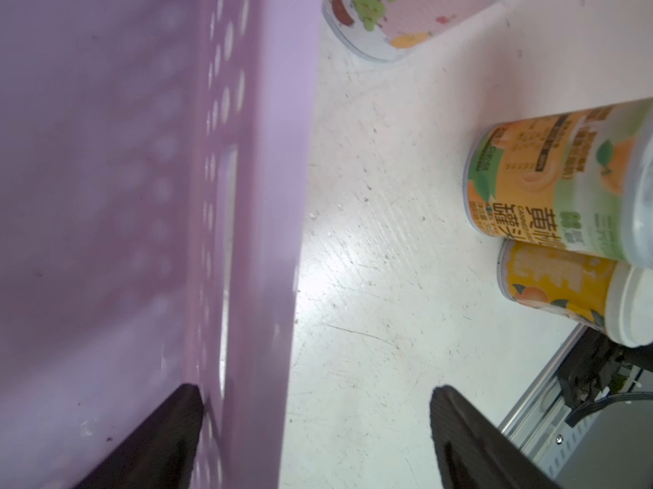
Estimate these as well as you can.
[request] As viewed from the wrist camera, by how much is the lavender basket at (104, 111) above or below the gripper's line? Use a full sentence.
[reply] The TCP, moving up or down in the tool frame to center on the lavender basket at (104, 111), needs to go 0.079m up.
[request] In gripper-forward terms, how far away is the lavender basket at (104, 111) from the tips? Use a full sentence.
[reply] Along where the gripper points, the separation between its tips and the lavender basket at (104, 111) is 0.054m.
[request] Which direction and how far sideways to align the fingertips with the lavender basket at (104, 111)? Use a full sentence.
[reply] The horizontal offset in the image from the tool tip to the lavender basket at (104, 111) is 0.078m left.
